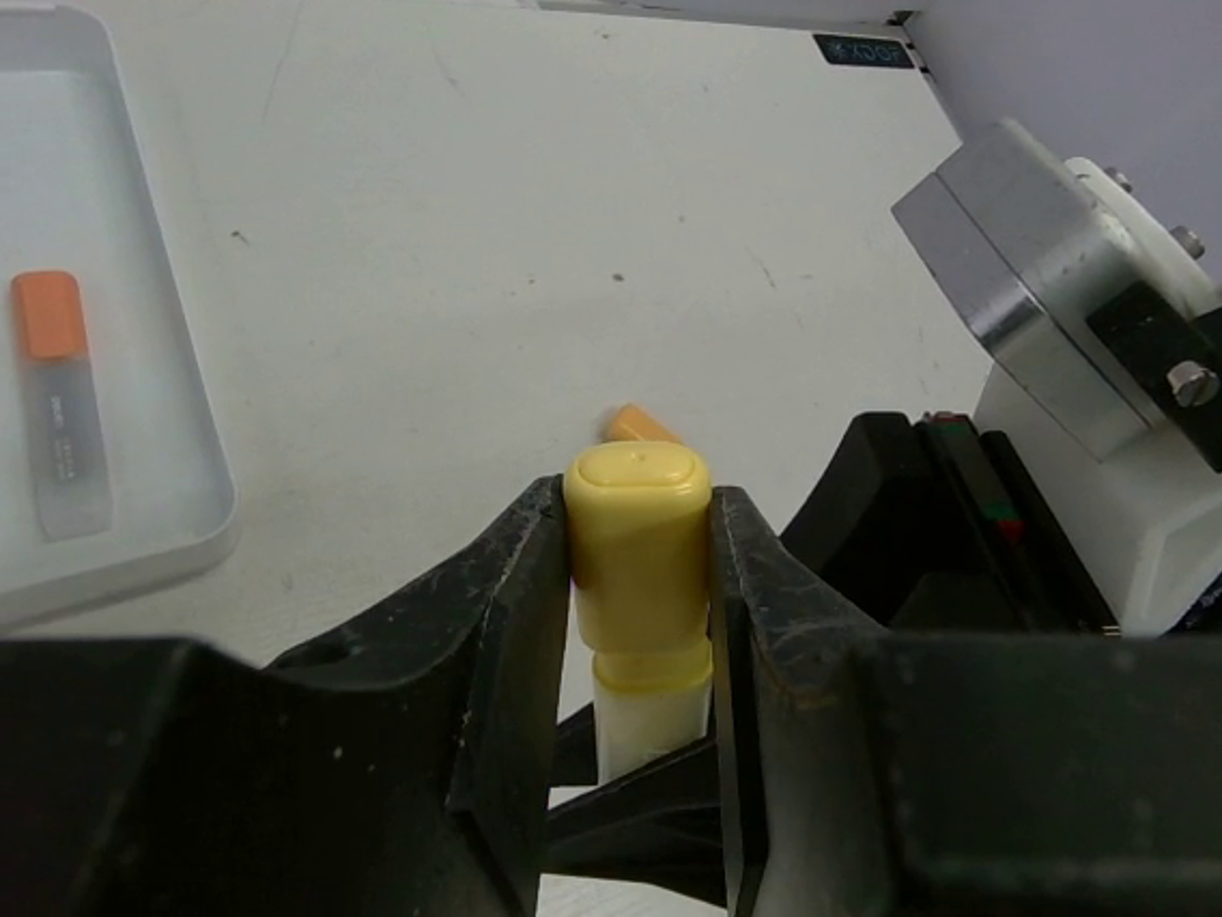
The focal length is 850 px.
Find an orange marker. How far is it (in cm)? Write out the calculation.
Location: (69, 470)
Edge pixels: (40, 272), (78, 534)
Size in the image = √((78 - 40)² + (534 - 272)²) = 265 px
Physical size ≈ 11.4 cm
Distance from the camera = focal length · physical size / size in the image = 850 · 11.4 / 265 = 36.6 cm
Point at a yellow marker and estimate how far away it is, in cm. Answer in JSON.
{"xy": [633, 496], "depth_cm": 12.8}
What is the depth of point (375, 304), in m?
0.44
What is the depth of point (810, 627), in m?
0.08
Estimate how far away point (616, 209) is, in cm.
53.4
